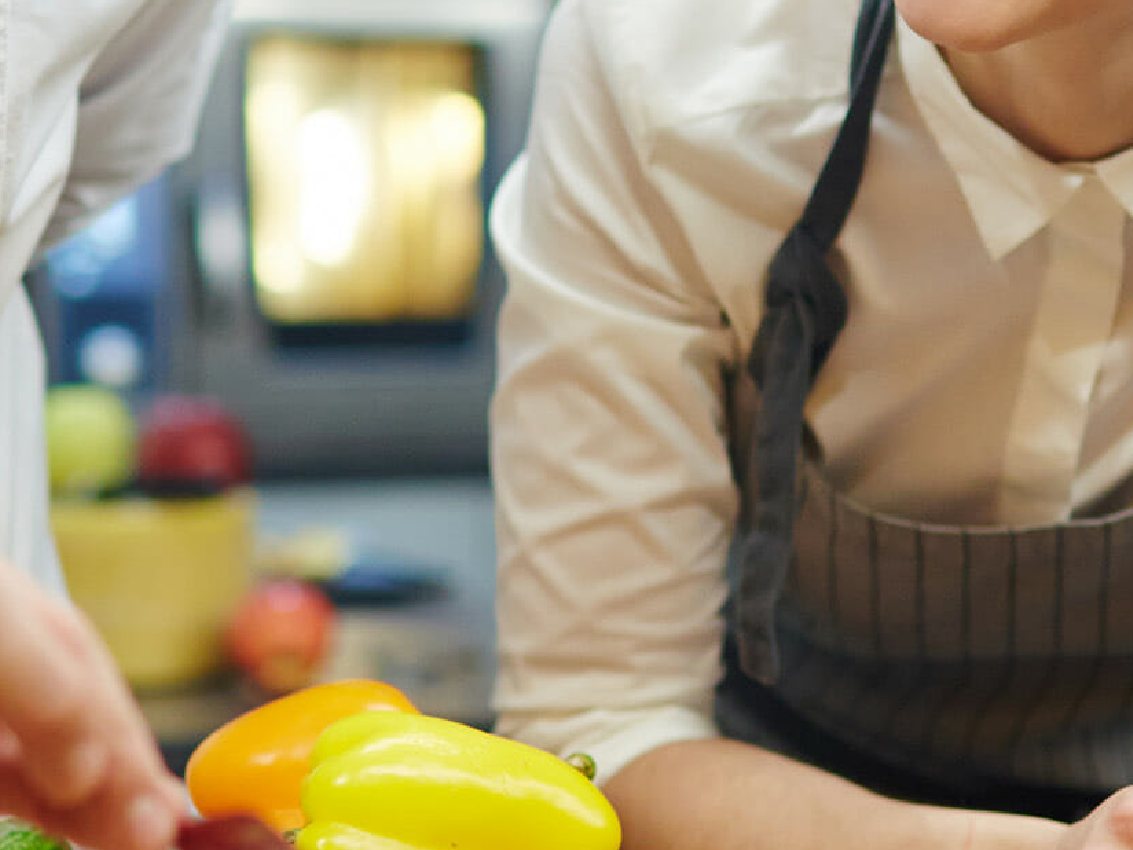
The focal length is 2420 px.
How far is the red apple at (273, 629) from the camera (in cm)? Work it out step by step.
Endpoints: (279, 578), (279, 694)
Physical size: about 13.5 cm
Size in pixels = 694 - 578 = 116 px
Depth = focal length * physical size / size in pixels = 2420 * 13.5 / 116 = 281.6 cm
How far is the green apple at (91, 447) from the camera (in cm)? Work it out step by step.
Endpoints: (91, 384), (91, 497)
Physical size: about 13.7 cm
Size in pixels = 497 - 384 = 113 px
Depth = focal length * physical size / size in pixels = 2420 * 13.7 / 113 = 293.4 cm
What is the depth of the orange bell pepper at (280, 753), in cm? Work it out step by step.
Endpoints: (195, 809), (414, 707)
Physical size: about 12.7 cm
Size in pixels = sqrt((414 - 195)^2 + (809 - 707)^2) = 242 px
Depth = focal length * physical size / size in pixels = 2420 * 12.7 / 242 = 127.0 cm
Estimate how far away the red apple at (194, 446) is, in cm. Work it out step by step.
Endpoints: (138, 446), (249, 446)
Physical size: about 13.7 cm
Size in pixels = 249 - 138 = 111 px
Depth = focal length * physical size / size in pixels = 2420 * 13.7 / 111 = 298.7 cm
